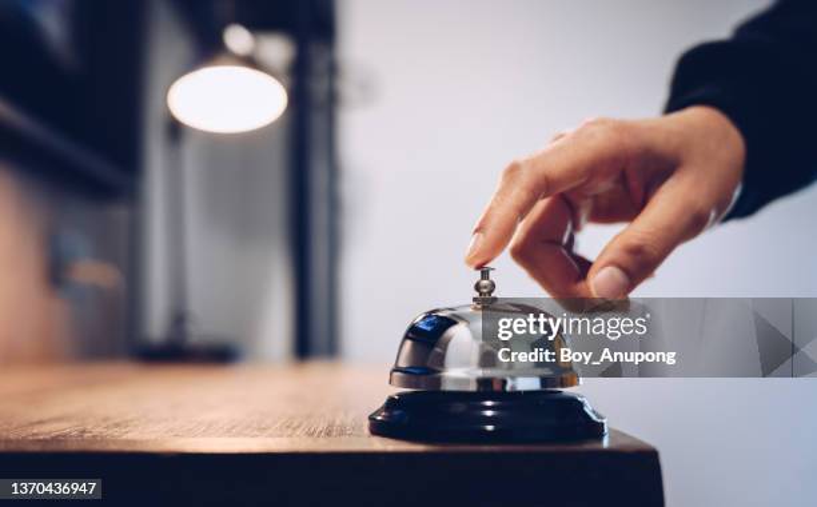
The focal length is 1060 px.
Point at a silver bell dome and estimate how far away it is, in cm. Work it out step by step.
Location: (474, 350)
Edges: (401, 346), (572, 366)
Size in pixels = √((572 − 401)² + (366 − 346)²) = 172 px
Actual size ≈ 6.8 cm
Depth = focal length × actual size / size in pixels = 1060 × 6.8 / 172 = 41.9 cm
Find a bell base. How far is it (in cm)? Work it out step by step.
Location: (489, 416)
Edges: (369, 416), (606, 419)
Size in pixels = √((606 − 369)² + (419 − 416)²) = 237 px
Actual size ≈ 9.0 cm
Depth = focal length × actual size / size in pixels = 1060 × 9.0 / 237 = 40.3 cm
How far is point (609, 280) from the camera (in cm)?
51.3
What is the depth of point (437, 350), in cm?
42.2
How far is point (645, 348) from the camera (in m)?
0.490
